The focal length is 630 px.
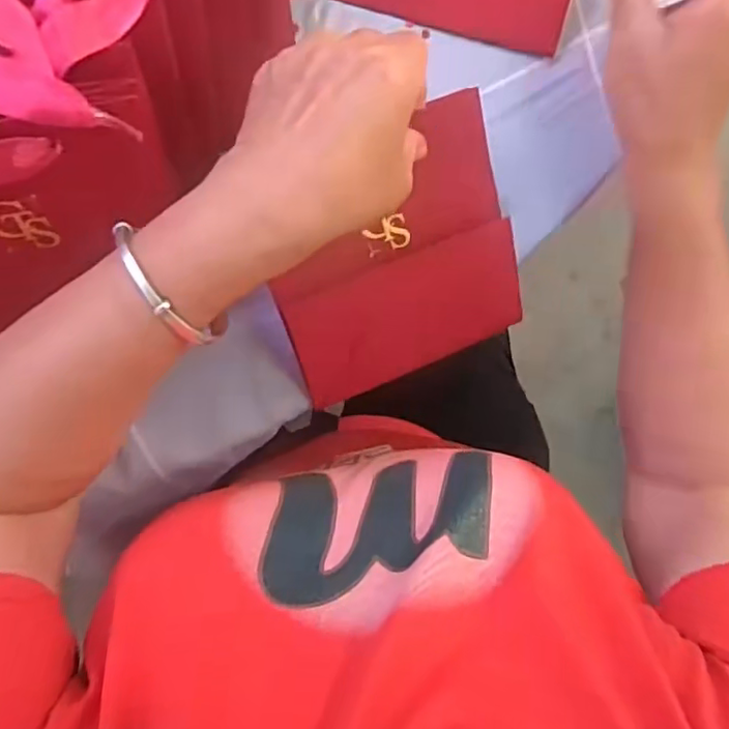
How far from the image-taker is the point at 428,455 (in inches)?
13.81

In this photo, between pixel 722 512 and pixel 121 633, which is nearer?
pixel 121 633

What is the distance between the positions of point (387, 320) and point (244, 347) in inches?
3.29

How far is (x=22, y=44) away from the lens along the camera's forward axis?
25.2 centimetres

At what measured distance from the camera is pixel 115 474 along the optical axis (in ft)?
1.177

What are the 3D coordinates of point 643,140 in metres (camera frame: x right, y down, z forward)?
(0.149, -0.120, 0.338)

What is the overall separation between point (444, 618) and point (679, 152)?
0.264 meters

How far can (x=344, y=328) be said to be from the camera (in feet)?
1.155

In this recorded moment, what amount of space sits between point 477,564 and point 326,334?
0.146m

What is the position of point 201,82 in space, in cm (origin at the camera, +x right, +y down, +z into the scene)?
(-8.3, -14.3, 32.0)

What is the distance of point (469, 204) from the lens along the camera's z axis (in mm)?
353

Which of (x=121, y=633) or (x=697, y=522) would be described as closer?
(x=121, y=633)

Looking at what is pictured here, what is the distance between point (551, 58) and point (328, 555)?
31.8cm

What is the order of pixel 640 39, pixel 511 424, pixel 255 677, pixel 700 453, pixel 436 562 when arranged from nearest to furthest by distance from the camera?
pixel 255 677 → pixel 436 562 → pixel 640 39 → pixel 700 453 → pixel 511 424

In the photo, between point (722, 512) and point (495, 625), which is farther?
point (722, 512)

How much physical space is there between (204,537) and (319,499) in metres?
0.060

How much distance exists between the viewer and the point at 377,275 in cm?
35.0

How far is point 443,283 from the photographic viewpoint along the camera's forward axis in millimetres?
364

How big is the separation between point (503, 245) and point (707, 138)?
115 millimetres

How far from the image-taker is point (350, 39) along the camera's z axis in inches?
10.24

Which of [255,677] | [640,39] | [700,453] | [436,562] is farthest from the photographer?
[700,453]

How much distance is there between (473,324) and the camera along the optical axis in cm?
37.6

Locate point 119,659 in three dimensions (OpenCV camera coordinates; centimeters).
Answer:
(-9.3, 11.2, 24.1)
